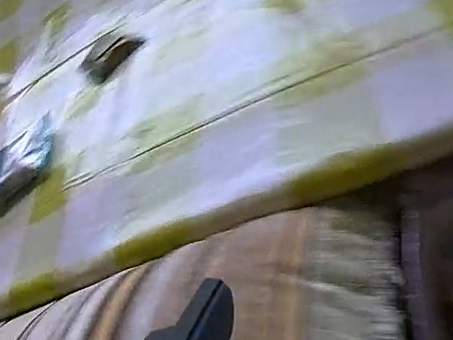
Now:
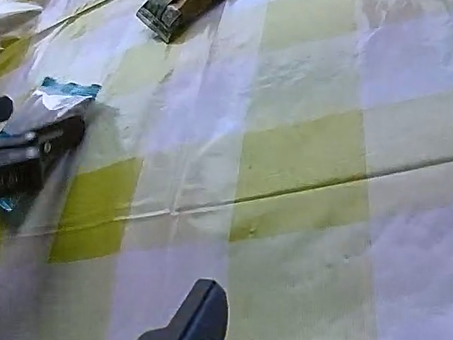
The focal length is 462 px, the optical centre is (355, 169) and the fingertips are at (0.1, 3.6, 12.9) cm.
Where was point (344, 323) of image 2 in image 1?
[182, 199]
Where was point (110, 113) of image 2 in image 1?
[63, 137]
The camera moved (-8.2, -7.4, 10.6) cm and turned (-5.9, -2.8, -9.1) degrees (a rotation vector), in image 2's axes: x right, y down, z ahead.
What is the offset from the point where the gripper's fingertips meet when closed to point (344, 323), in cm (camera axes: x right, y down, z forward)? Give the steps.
In image 1: (182, 199)
Lens distortion: small
With the camera's turn undone = (182, 199) rotated by (5.9, 2.8, 9.1) degrees = (208, 126)
Disparity in y = 126 - 323 = -197 px
Pixels from centre = 126 - 169 = -43 px
Depth = (focal length * move down - pixels from centre * move ahead) / disparity = (462 * (-7.4) - (-43) * 10.6) / (-197) = (-3418.8 - (-455.8)) / (-197) = -2963 / (-197) = 15.0 cm
Right of the camera ~ -0.4 cm
Down from the camera ~ 5.2 cm
From the fingertips = (right, down, depth) - fingertips = (-0.4, 5.2, 15.0) - (0.1, 3.6, 12.9) = (-0.5, 1.6, 2.1) cm
Between the fingers? no
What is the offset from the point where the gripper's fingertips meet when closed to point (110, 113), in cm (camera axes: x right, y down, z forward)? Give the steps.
In image 1: (63, 137)
Lens distortion: too large to triangulate
Depth ~ 25.2 cm
Right of the camera ~ -15.0 cm
Down from the camera ~ -3.4 cm
From the fingertips = (right, down, depth) - fingertips = (-15.0, -3.4, 25.2) - (0.1, 3.6, 12.9) = (-15.1, -7.0, 12.3) cm
Between the fingers? no
